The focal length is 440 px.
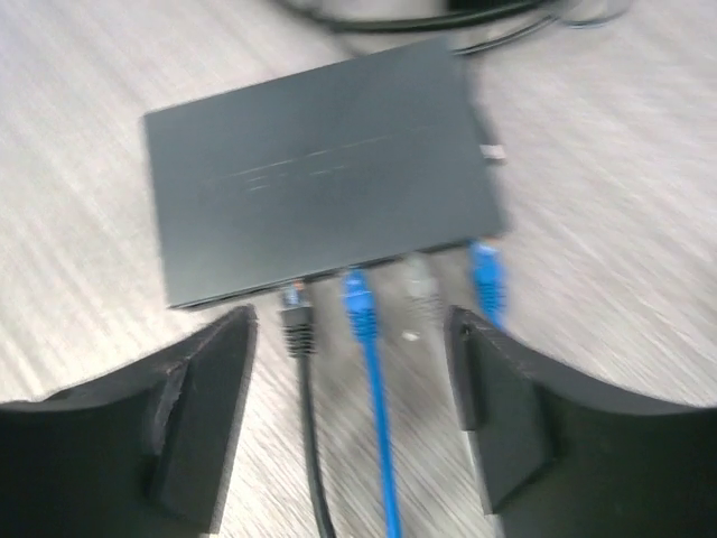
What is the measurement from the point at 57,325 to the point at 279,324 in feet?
0.39

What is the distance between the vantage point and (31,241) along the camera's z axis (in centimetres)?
23.7

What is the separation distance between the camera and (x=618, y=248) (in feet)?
0.68

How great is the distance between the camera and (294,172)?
20.2 centimetres

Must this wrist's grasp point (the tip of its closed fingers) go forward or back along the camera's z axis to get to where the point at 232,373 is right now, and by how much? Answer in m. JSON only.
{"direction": "back", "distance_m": 0.022}

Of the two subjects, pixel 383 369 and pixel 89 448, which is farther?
pixel 383 369

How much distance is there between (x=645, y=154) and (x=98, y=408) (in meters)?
0.25

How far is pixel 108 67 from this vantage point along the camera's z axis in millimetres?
251

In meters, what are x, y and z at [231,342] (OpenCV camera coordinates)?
(-0.037, 0.021, 0.125)

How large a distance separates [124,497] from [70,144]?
23.9 centimetres

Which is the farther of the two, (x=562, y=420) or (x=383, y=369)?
(x=383, y=369)

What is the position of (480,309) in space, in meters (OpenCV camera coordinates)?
(0.057, 0.020, 0.209)

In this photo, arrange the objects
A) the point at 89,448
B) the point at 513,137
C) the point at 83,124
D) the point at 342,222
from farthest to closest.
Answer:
1. the point at 83,124
2. the point at 513,137
3. the point at 342,222
4. the point at 89,448

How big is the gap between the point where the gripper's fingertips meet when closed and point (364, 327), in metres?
0.05

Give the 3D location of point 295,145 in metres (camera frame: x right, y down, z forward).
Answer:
(-0.030, -0.058, 0.205)

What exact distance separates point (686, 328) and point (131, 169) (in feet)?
0.95

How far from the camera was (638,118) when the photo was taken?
0.713ft

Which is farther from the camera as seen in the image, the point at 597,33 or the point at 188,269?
the point at 597,33

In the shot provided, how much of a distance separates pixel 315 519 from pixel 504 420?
0.12 metres

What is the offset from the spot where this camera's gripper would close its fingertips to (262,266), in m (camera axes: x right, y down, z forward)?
(-0.041, -0.019, 0.048)

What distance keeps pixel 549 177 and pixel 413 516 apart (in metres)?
0.17

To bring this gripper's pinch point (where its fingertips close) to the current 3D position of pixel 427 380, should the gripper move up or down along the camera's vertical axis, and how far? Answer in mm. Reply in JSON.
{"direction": "down", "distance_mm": 35}

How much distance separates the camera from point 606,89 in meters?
0.22

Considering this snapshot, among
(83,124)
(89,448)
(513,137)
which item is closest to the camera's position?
(89,448)

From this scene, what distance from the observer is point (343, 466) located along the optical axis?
0.20 metres

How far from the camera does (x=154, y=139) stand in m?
0.21

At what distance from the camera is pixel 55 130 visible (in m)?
0.25
